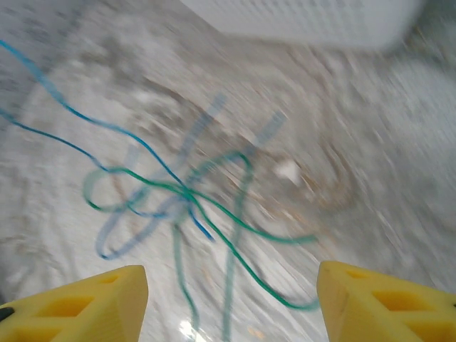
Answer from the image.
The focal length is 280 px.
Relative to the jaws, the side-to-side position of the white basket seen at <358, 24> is 9.3 cm to the right.
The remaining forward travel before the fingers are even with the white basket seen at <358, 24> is 15.5 cm.
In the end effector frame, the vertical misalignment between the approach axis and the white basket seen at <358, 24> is 8.3 cm up.
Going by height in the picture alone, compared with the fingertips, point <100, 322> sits lower.
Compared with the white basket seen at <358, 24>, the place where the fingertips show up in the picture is lower.
